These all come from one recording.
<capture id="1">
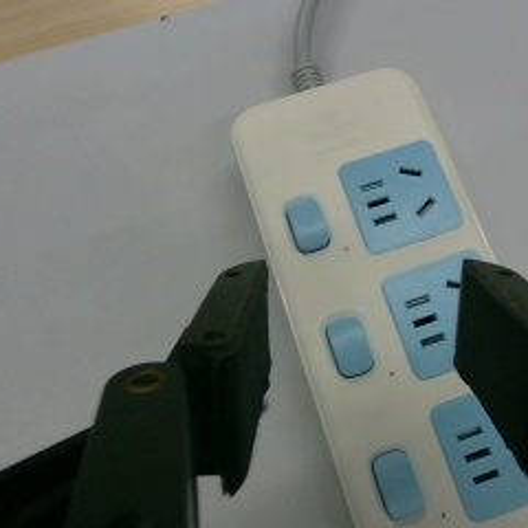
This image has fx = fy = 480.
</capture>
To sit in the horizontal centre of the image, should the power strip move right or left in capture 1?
Left.
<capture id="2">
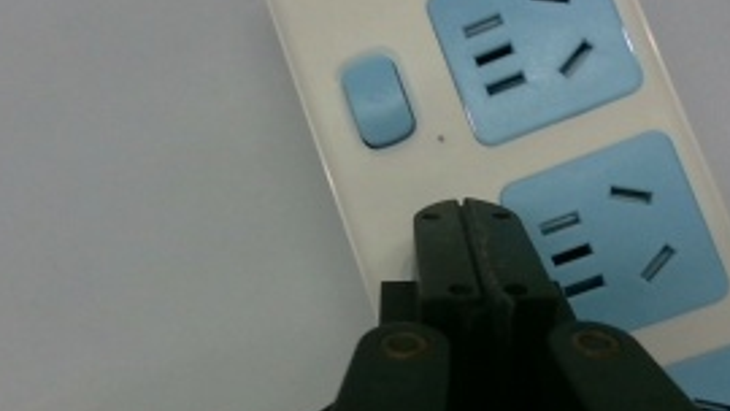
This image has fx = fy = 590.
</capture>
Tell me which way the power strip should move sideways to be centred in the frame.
Left.
